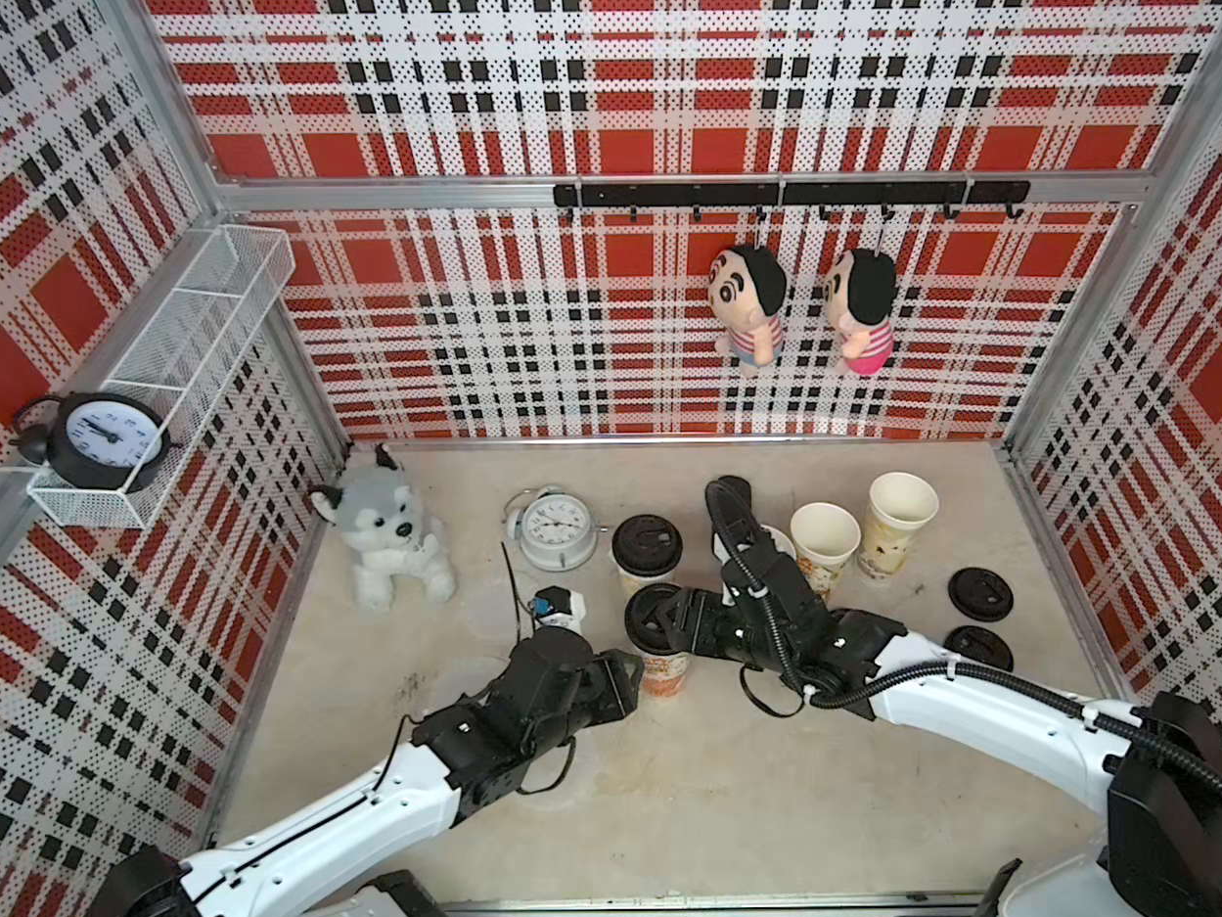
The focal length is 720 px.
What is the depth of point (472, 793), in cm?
56.4
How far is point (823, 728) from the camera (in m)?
0.91
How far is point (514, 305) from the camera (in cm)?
107.7
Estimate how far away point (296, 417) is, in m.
1.16
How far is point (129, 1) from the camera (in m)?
0.75
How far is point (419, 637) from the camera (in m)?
1.01
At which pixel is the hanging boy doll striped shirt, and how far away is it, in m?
(749, 286), 0.926 m
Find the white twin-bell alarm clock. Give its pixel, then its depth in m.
(552, 529), 1.071 m
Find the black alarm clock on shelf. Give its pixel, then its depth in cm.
(116, 443), 65.6 cm
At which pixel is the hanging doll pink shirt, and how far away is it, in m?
(860, 298), 0.959 m
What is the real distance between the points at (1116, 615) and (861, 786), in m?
0.48
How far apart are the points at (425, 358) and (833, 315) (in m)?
0.64
